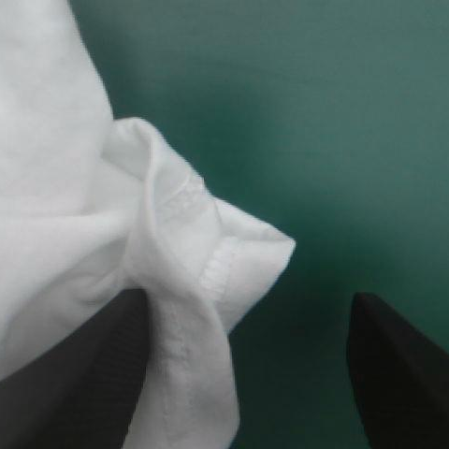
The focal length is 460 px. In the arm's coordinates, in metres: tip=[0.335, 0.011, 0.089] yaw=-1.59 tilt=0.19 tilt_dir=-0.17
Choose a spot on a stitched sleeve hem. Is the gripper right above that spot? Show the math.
Stitched sleeve hem: at (212, 267)
Going straight down, the gripper lands at: (247, 305)
Offset right in the picture ≈ -0.009 m
Offset up in the picture ≈ 0.016 m
Picture right, in the arm's axes = (cos(yaw), sin(yaw)) = (cos(-1.59), sin(-1.59)) = (-0.019, -1.000)
Picture up, in the arm's axes = (-sin(yaw), cos(yaw)) = (1.000, -0.019)
Move = offset right × picture right + offset up × picture up = -0.009 × (-0.019, -1.000) + 0.016 × (1.000, -0.019) = (0.016, 0.009) m
Target = tip + move = (0.335, 0.011) + (0.016, 0.009) = (0.351, 0.020) m
Length of the move = √(0.016² + 0.009²) = 0.018 m
Lined up (within 0.02 m)? 0.018 < 0.02, so yes
